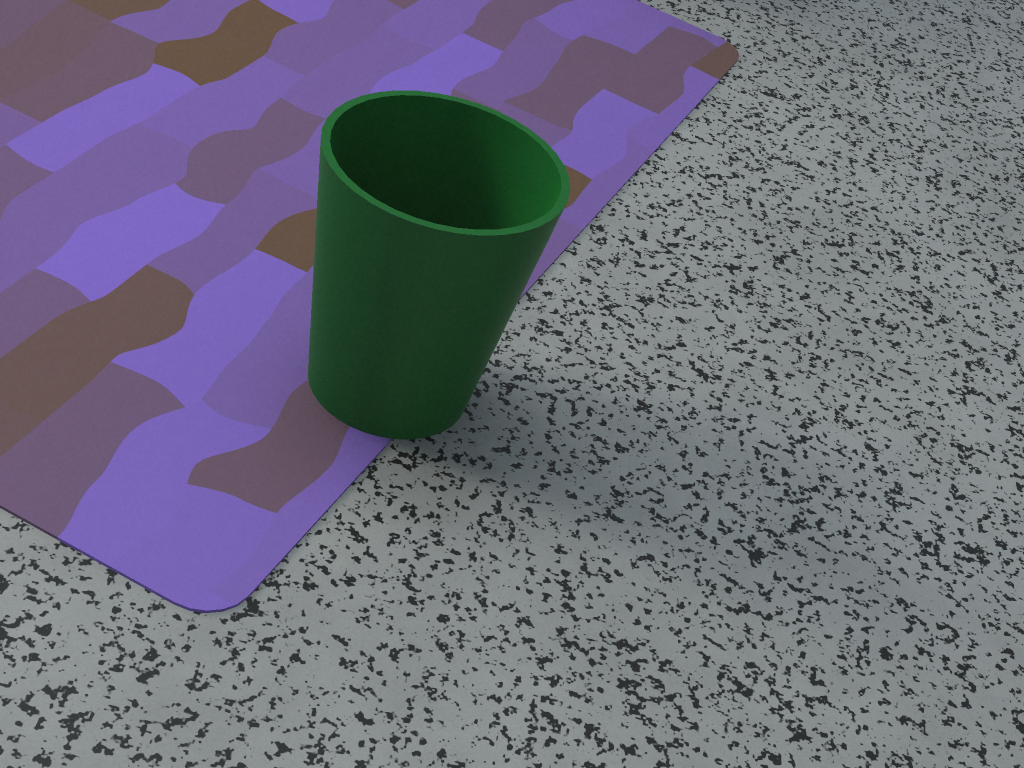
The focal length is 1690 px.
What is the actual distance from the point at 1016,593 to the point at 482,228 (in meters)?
0.229

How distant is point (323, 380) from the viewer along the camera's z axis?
1.880 ft

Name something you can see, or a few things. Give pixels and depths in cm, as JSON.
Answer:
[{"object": "cup", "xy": [411, 275], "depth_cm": 52.2}]

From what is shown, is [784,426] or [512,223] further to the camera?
[784,426]

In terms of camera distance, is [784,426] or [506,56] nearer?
[784,426]

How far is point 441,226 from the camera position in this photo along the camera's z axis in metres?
0.510

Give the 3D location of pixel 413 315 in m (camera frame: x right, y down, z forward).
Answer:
(-0.031, -0.022, 0.534)

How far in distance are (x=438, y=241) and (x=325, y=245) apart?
47 millimetres

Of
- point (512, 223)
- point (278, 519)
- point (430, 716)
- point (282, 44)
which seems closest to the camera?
point (430, 716)

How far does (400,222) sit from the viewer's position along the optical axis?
1.670 ft

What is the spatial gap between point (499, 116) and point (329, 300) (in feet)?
0.282

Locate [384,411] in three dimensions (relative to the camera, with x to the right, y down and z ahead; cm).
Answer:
(-4.3, 0.9, 56.7)

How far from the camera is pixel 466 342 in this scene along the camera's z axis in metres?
0.549

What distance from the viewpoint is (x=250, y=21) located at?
773 mm

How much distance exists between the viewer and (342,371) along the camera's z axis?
562 mm

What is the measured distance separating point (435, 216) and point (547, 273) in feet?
0.319

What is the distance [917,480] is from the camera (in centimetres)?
63.4

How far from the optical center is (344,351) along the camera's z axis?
556mm
